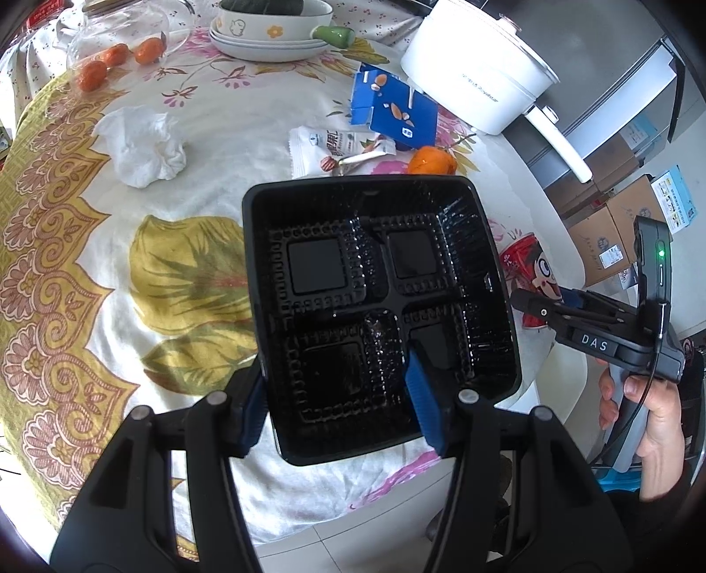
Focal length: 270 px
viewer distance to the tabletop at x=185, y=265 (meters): 0.148
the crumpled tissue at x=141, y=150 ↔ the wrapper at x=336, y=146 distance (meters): 0.154
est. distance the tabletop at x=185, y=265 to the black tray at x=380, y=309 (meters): 0.118
